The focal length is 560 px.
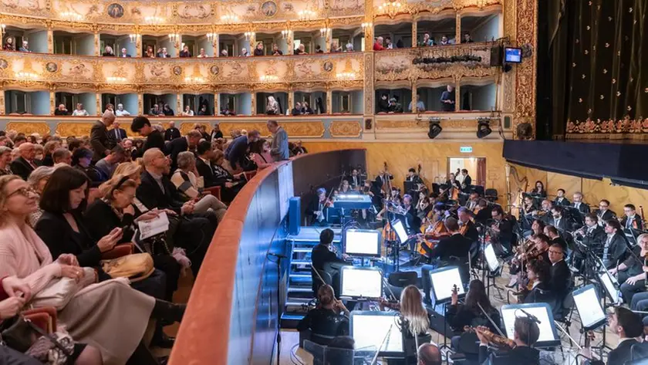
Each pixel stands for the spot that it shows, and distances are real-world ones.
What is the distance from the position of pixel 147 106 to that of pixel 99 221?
874 inches

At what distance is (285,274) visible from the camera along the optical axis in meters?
10.2

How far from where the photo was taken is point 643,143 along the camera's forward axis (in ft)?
34.4

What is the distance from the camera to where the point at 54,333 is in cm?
284

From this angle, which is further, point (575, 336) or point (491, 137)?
point (491, 137)

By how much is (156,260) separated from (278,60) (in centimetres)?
2040

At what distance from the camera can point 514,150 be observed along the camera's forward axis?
1961 centimetres

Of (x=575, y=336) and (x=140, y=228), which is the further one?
(x=575, y=336)

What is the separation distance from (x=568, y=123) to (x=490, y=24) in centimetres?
635

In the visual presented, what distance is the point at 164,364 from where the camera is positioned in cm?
356

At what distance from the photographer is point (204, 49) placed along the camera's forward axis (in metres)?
25.8

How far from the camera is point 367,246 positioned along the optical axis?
9.77 meters

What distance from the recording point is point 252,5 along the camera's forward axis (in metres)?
24.7

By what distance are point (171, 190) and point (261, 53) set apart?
19265 mm

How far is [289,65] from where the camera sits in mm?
24094

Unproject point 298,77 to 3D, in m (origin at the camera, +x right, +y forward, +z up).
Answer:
(-1.07, 24.02, 4.47)

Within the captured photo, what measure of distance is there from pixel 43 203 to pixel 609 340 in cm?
842

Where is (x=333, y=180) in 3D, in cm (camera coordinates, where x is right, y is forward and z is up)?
(31, 1817, 7)

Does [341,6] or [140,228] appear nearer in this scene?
[140,228]

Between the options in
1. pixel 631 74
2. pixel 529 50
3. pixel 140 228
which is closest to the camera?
pixel 140 228

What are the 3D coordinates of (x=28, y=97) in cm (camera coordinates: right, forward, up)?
(-1271, 2425, 365)

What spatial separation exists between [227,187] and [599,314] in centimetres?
501

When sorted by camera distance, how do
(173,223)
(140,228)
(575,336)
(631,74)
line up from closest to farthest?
1. (140,228)
2. (173,223)
3. (575,336)
4. (631,74)
